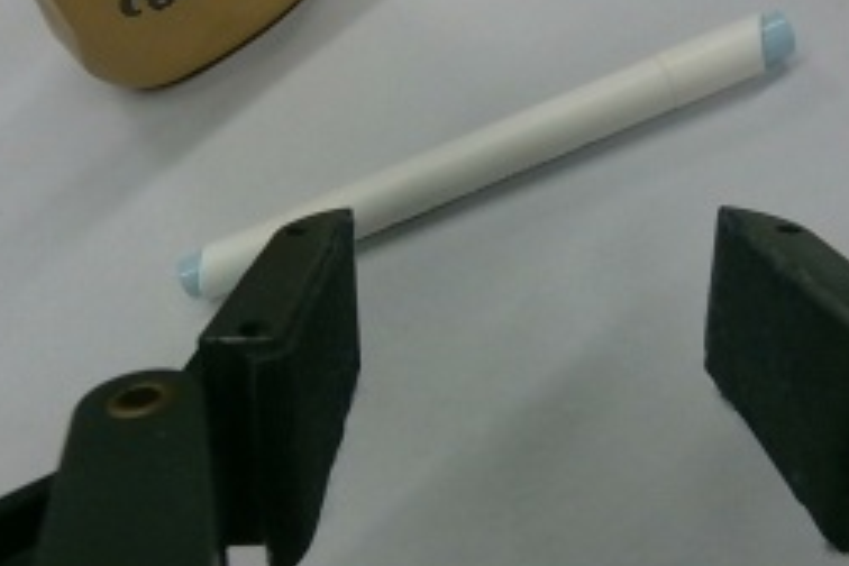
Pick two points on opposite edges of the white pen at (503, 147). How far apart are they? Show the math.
True size: about 14.3 cm
Endpoints: (184, 280), (789, 30)
Apparent size = sqrt((789 - 184)^2 + (280 - 30)^2) = 655 px
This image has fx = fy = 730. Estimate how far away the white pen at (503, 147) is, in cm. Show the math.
Distance from the camera = focal length * true size / apparent size = 730 * 14.3 / 655 = 15.9 cm
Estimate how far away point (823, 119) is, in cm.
15.3
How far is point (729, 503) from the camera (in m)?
0.125
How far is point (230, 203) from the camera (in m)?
0.184
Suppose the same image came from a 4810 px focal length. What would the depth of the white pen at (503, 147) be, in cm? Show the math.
Distance from the camera = focal length * true size / apparent size = 4810 * 14.3 / 655 = 105.0 cm
